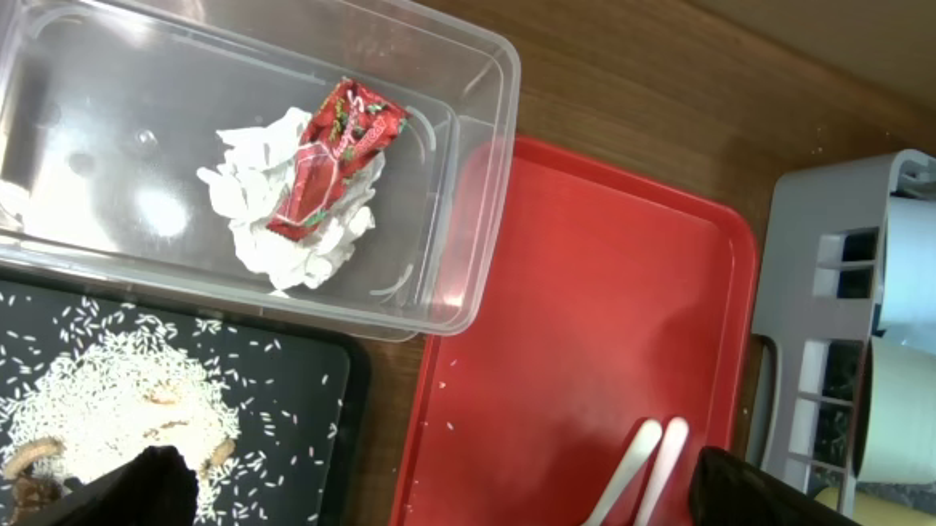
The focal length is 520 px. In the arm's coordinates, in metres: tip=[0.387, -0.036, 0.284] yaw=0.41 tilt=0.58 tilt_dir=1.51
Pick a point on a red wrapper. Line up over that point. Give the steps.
Red wrapper: at (355, 127)
Going straight down, the gripper lands at: (323, 358)
Gap right in the image ≈ 0.017 m
Gap up in the image ≈ 0.162 m
Image right, in the arm's axes = (cos(yaw), sin(yaw)) = (cos(0.41), sin(0.41)) = (0.917, 0.399)
Image up, in the arm's axes = (-sin(yaw), cos(yaw)) = (-0.399, 0.917)
Move = gap right · image right + gap up · image up = 0.017 · (0.917, 0.399) + 0.162 · (-0.399, 0.917) = (-0.049, 0.155) m
Target = tip + move = (0.387, -0.036) + (-0.049, 0.155) = (0.338, 0.119) m
Distance to move = √((-0.049)² + 0.155²) = 0.163 m
Lined up already (within 0.02 m)? 0.163 ≥ 0.02, so no
